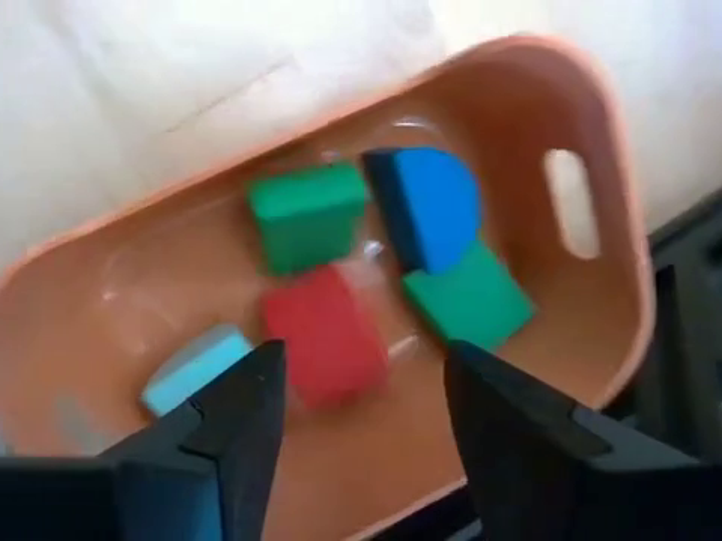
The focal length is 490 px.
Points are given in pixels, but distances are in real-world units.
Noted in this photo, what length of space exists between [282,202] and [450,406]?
72mm

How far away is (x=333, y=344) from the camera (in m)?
0.156

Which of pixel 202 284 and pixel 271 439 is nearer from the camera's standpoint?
pixel 271 439

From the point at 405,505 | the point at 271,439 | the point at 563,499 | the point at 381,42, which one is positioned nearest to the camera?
the point at 563,499

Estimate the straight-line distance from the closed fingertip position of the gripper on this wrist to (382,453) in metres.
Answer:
0.062

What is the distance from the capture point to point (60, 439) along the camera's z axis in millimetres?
115

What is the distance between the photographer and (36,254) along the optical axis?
92 millimetres

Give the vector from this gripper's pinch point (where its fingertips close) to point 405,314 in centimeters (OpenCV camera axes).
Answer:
(1.5, -0.3, 7.3)

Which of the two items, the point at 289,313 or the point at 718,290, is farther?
the point at 718,290

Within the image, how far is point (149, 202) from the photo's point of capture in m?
0.113

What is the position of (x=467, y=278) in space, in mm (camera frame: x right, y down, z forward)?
(34, 3, 163)

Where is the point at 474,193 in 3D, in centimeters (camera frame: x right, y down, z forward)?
(3.3, -2.3, 14.7)

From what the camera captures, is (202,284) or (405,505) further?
(202,284)

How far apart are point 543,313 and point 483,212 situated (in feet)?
0.130

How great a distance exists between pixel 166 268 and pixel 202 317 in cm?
2.1

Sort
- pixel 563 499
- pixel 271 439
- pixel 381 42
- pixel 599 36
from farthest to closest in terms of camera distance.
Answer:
pixel 599 36
pixel 381 42
pixel 271 439
pixel 563 499

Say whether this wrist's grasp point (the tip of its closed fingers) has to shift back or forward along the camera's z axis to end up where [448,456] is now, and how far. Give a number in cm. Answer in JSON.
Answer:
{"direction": "forward", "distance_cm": 3.9}

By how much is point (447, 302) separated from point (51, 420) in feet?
0.389

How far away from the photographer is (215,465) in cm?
5.8

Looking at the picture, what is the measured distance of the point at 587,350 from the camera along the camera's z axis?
0.501 ft

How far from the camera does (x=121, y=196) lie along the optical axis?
0.147 meters

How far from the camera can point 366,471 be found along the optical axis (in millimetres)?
152

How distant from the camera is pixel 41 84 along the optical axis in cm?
13.3

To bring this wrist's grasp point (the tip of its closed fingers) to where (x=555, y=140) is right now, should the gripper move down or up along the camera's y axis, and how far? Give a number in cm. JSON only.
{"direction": "up", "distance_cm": 5.4}

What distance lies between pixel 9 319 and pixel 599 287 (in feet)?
0.501

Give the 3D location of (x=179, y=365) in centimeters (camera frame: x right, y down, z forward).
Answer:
(-5.7, 3.0, 15.0)
